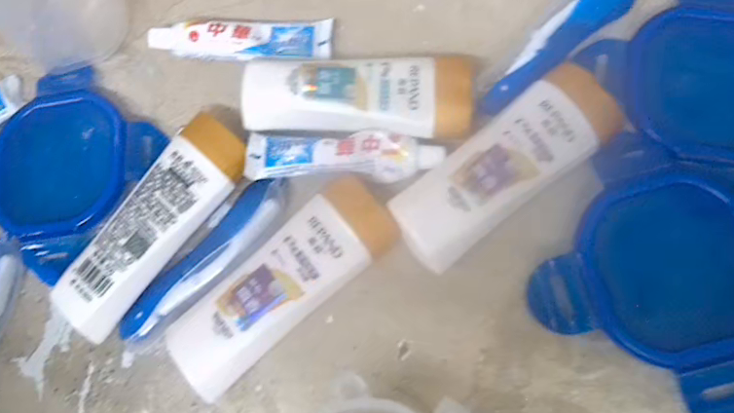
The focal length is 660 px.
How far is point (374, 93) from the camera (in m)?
0.336
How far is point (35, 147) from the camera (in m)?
0.374
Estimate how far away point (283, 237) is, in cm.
31.9
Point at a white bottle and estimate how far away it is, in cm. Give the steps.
Location: (554, 126)
Endpoints: (406, 241), (602, 88)
Size in the image = √((602 − 406)² + (241 − 88)²) = 249 px
Real size ≈ 12.0 cm
Distance from the camera = focal length × real size / size in the image = 660 × 12.0 / 249 = 31.8 cm
